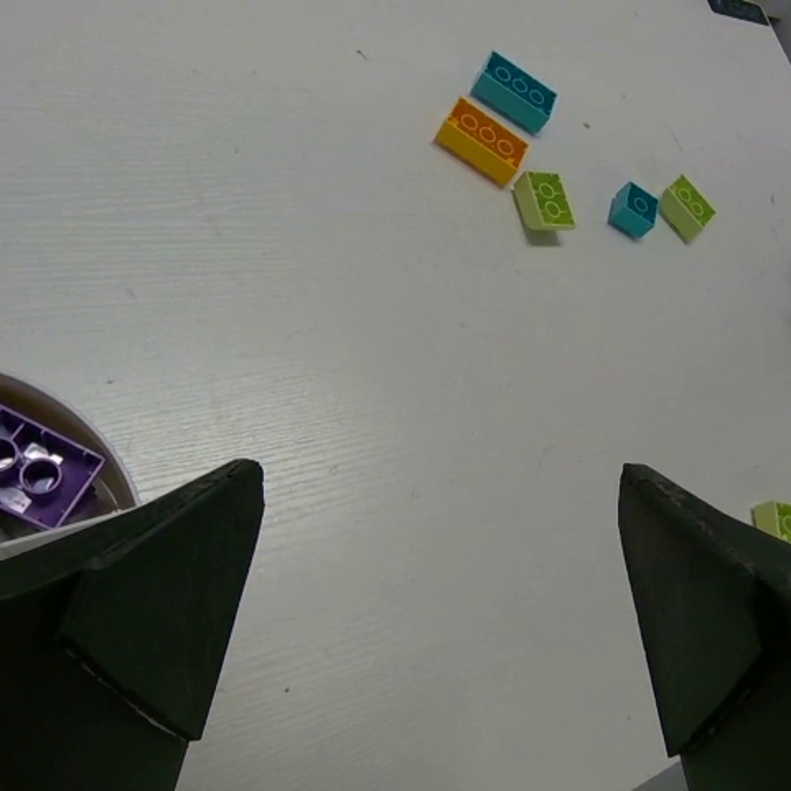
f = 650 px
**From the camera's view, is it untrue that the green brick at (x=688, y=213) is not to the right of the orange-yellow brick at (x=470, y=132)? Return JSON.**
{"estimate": "yes"}

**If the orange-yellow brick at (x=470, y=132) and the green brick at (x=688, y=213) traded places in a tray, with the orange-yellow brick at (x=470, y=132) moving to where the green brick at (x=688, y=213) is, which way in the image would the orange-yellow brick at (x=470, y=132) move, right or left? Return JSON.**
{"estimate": "right"}

